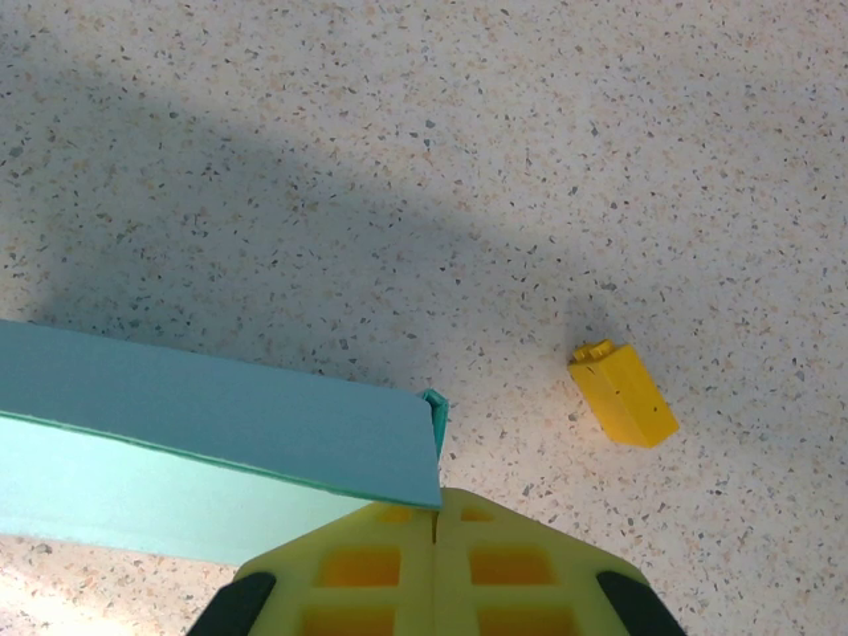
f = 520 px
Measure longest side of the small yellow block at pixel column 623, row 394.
4.5 cm
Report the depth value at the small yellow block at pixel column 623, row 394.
19.6 cm
